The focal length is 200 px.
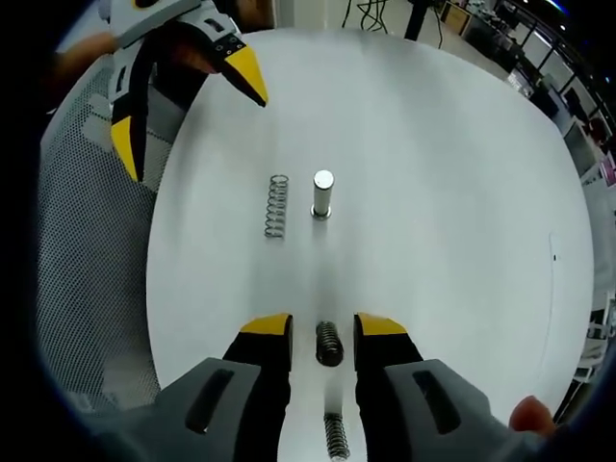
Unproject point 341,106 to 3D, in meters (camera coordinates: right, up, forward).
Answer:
(0.028, 0.138, 0.203)

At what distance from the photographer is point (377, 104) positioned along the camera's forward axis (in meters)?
0.206

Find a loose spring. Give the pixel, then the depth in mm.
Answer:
(276,204), 170 mm

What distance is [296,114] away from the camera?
0.199 meters

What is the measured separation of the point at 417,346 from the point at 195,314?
0.196 m

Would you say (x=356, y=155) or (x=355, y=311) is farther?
(x=356, y=155)

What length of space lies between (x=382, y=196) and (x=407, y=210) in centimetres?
2.6

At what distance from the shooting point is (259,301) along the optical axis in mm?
150

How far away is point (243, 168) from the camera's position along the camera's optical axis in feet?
0.592

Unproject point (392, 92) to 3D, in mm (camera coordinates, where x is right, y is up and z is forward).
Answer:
(99, 177, 213)

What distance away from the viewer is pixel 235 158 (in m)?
0.184

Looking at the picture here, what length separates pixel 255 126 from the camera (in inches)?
7.65

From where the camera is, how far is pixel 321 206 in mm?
143

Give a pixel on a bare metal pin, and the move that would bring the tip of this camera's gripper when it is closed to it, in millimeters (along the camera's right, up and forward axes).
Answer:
(322, 192), offset (0, 82, -6)

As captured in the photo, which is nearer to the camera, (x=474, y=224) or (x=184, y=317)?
(x=184, y=317)

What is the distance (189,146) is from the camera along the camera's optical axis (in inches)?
7.48

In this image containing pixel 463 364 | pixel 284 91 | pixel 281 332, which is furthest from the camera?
pixel 284 91

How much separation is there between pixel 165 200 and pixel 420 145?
282mm

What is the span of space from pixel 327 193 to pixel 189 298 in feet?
0.490
